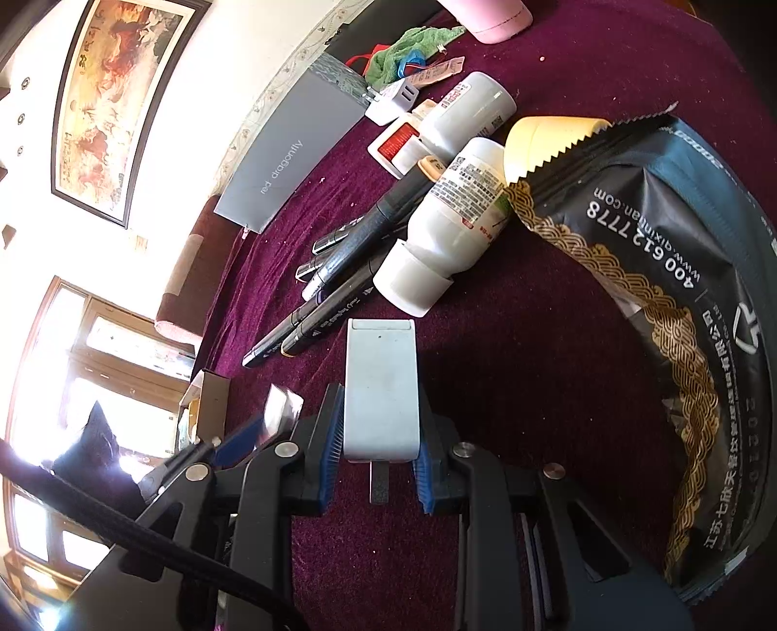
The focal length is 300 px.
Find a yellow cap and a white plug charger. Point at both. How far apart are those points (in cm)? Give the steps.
Yellow cap: pixel (539, 141), depth ~ 7.0 cm
White plug charger: pixel (381, 389), depth ~ 9.0 cm
Difference across the image ~ 9.0 cm
Depth difference = 9.0 - 7.0 = 2.0 cm
Distance = sqrt(difference across the image**2 + depth difference**2) = sqrt(9.0**2 + 2.0**2) = 9.2 cm
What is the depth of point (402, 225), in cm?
15.1
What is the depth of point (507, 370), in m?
0.097
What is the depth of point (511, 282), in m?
0.107
